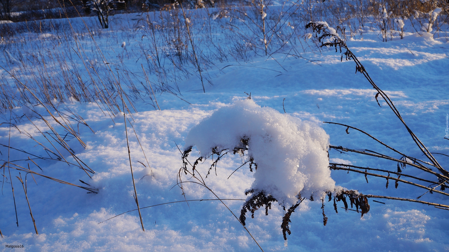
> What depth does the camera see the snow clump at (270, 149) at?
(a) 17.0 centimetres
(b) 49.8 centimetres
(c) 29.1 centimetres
b
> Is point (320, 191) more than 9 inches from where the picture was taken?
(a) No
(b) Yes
b
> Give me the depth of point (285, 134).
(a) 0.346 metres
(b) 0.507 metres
b
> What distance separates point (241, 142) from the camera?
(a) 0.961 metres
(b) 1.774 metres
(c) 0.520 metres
c
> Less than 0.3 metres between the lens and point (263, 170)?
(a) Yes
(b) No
b
